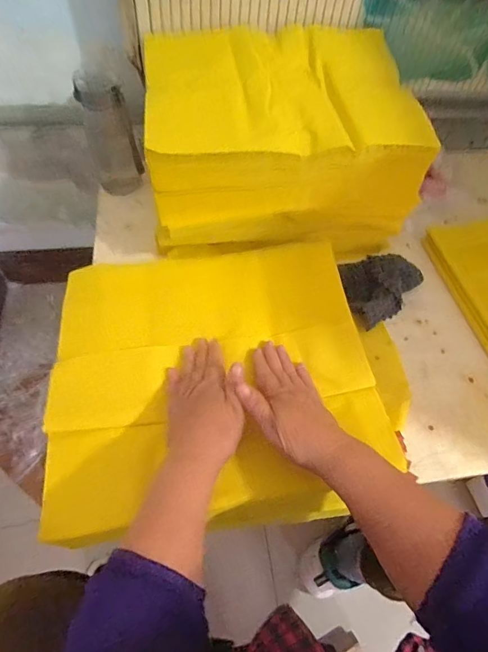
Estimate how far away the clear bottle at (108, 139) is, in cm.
62.5
